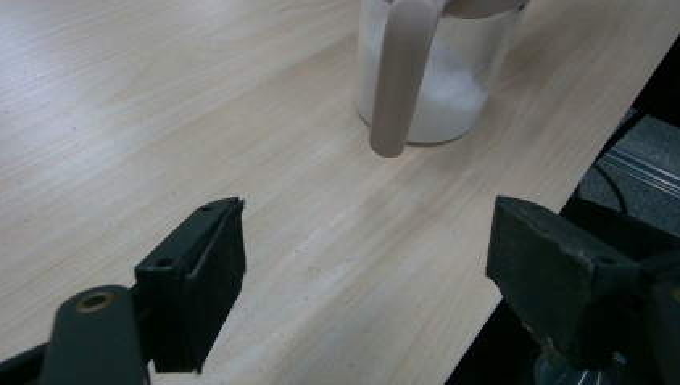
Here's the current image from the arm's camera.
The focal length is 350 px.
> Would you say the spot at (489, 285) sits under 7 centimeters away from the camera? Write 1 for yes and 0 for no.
0
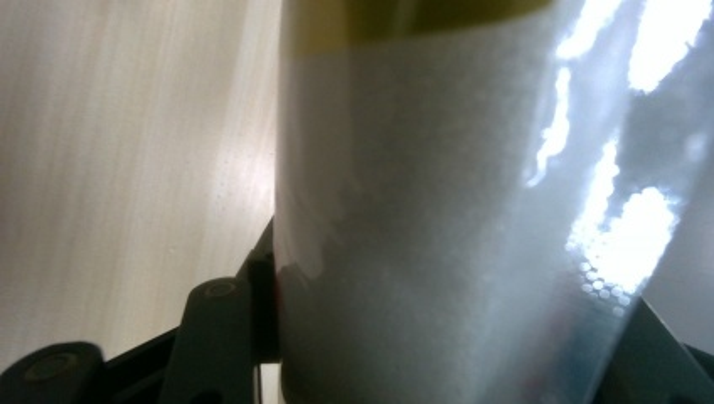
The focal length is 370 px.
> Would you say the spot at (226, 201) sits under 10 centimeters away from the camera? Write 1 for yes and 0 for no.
0
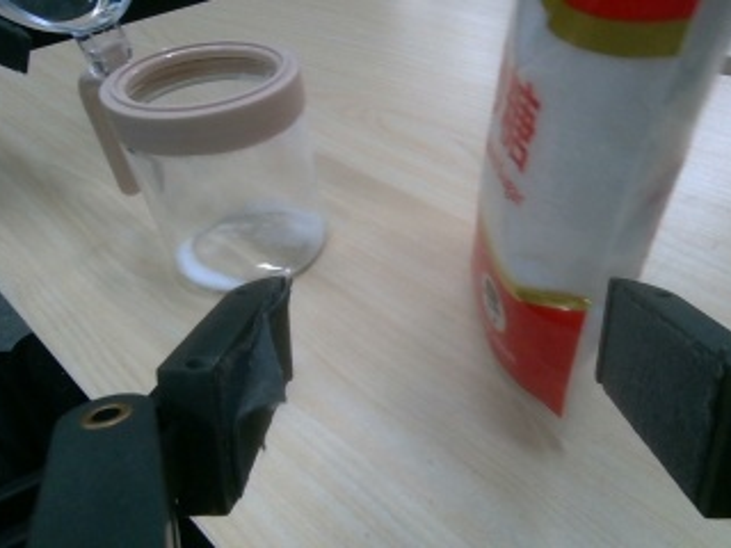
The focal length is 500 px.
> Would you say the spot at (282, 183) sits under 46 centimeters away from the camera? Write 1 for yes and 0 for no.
1
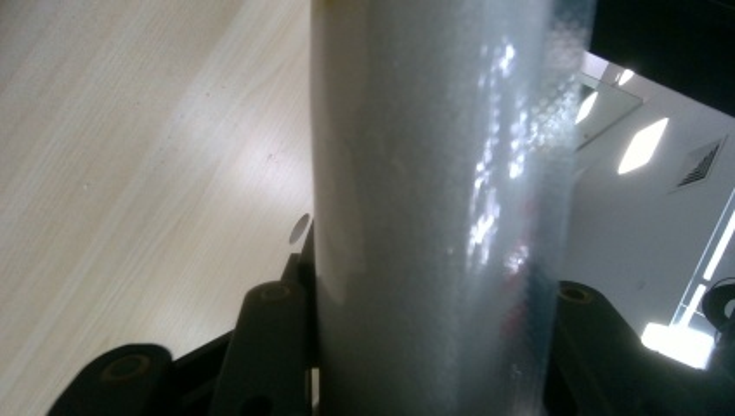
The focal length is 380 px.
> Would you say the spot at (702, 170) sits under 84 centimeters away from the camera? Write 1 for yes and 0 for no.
0
